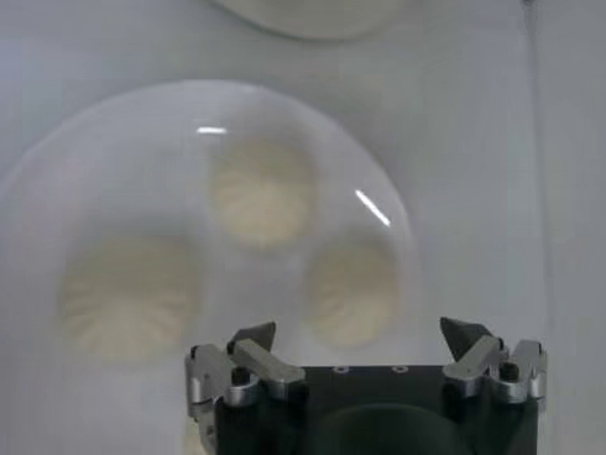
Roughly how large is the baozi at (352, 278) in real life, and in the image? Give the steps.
True size: about 8.6 cm
Opposite edges: (352, 242), (352, 346)
Size in pixels = 346 - 242 = 104 px
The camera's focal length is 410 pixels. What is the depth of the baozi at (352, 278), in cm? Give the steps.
Depth = focal length * true size / size in pixels = 410 * 8.6 / 104 = 33.9 cm
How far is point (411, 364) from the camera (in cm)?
35.8
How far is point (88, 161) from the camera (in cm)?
26.2
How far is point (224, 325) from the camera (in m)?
0.299
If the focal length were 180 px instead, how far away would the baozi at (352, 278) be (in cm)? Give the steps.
Depth = focal length * true size / size in pixels = 180 * 8.6 / 104 = 14.9 cm
